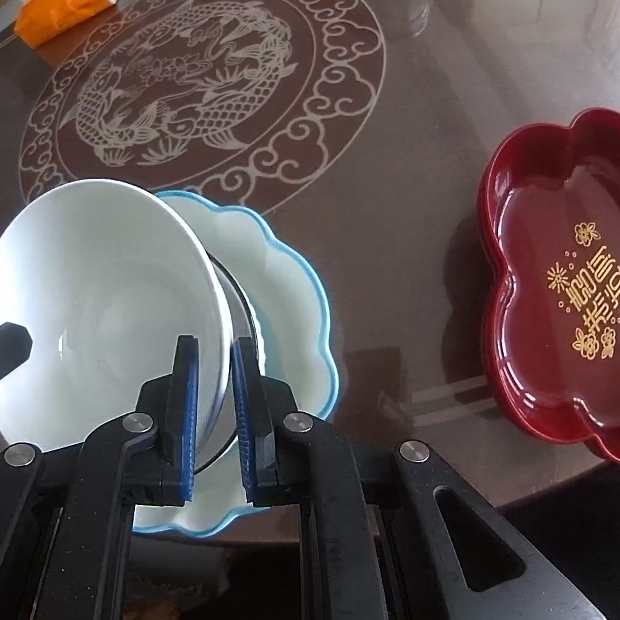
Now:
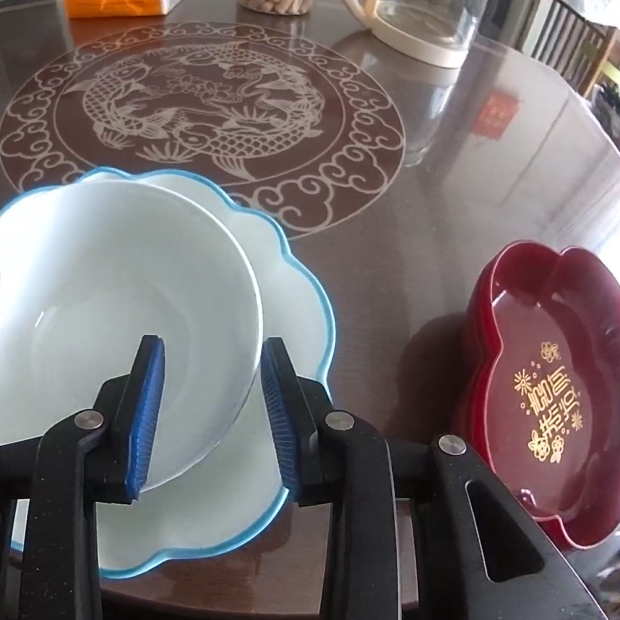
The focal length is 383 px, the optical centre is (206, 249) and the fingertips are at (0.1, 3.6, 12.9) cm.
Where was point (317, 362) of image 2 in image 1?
[316, 335]
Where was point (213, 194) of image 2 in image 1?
[192, 202]
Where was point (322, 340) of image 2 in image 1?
[316, 314]
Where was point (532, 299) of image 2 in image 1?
[554, 180]
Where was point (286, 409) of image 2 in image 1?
[245, 415]
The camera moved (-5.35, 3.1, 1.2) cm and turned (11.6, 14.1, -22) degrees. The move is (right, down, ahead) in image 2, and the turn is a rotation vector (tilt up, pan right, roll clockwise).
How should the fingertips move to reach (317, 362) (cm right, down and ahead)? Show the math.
In image 1: (316, 335)
Lens distortion: small
Without the rotation = (316, 335) rotated by (-11.6, -14.1, 22) degrees = (168, 436)
Shift in x = 168 - 317 = -149 px
Pixels from centre = 168 - 206 = -38 px
Depth = (focal length * move right - pixels from centre * move ahead) / shift = (383 * (-5.35) - (-38) * 1.2) / (-149) = (-2049.05 - (-45.6)) / (-149) = -2003.45 / (-149) = 13.4 cm
Right of the camera ≈ 4.1 cm
Down from the camera ≈ 4.2 cm
From the fingertips = (right, down, depth) - fingertips = (4.1, 4.2, 13.4) - (0.1, 3.6, 12.9) = (4.0, 0.6, 0.5) cm
Between the fingers? maybe
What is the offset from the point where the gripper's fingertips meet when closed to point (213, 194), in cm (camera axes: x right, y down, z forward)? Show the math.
In image 1: (192, 202)
Lens distortion: small
Without the rotation = (192, 202) rotated by (-11.6, -14.1, 22) degrees = (102, 258)
Shift in x = 102 - 213 = -111 px
Pixels from centre = 102 - 206 = -104 px
Depth = (focal length * move right - pixels from centre * move ahead) / shift = (383 * (-5.35) - (-104) * 1.2) / (-111) = (-2049.05 - (-124.8)) / (-111) = -1924.25 / (-111) = 17.3 cm
Right of the camera = (x - centre x) * depth / focal length = (213 - 206) * 17.3 / 383 = 0.3 cm
Down from the camera = (y - centre y) * depth / focal length = (194 - 249) * 17.3 / 383 = -2.5 cm
From the fingertips = (right, down, depth) - fingertips = (0.3, -2.5, 17.3) - (0.1, 3.6, 12.9) = (0.2, -6.1, 4.4) cm
Between the fingers? no
